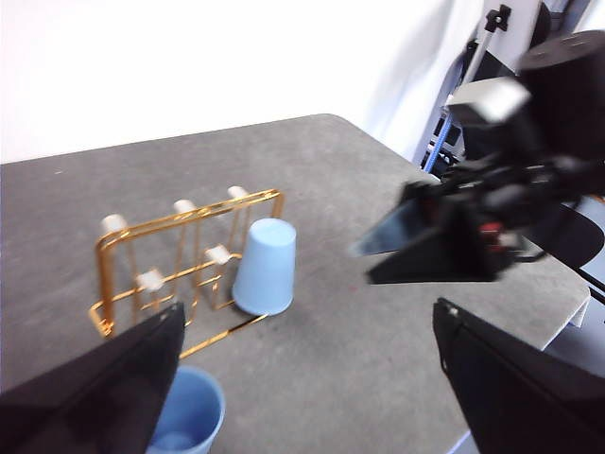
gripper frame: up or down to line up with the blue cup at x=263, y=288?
down
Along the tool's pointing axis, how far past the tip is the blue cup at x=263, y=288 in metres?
0.37 m
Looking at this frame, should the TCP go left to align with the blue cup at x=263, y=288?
yes
